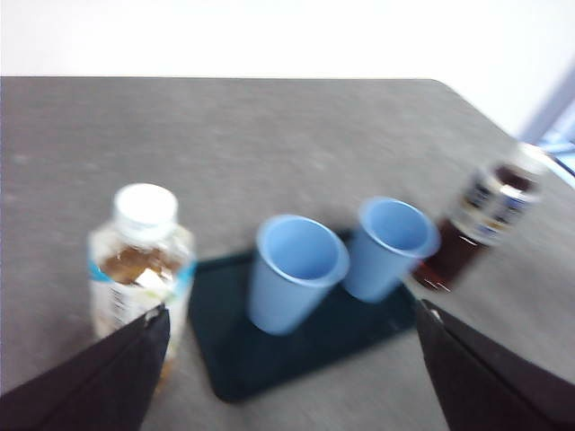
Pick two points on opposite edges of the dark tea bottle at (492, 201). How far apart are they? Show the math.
True size ≈ 21.0 cm
Endpoints: (420, 282), (540, 150)
Size in the image = √((540 − 420)² + (282 − 150)²) = 178 px
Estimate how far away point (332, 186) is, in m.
0.633
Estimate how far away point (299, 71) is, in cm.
85.6
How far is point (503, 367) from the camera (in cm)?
8.2
